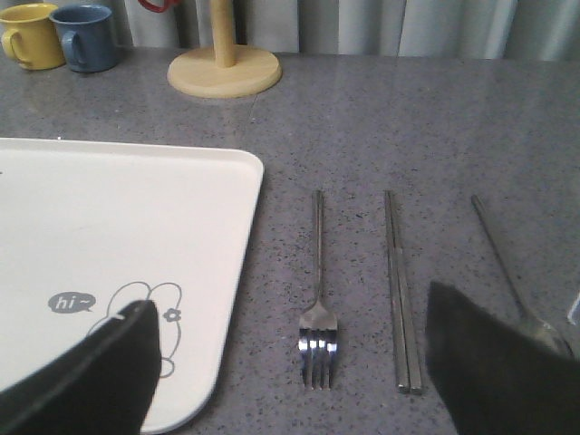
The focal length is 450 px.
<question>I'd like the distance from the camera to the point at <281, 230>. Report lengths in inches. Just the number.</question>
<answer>14.3</answer>
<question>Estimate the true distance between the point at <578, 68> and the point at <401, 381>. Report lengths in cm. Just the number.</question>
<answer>55.6</answer>
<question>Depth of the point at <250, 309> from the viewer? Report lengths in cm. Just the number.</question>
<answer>30.4</answer>
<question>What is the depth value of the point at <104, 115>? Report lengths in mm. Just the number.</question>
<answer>506</answer>
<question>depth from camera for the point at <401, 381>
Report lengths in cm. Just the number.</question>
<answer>25.9</answer>
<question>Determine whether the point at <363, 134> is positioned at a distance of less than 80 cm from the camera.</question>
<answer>yes</answer>
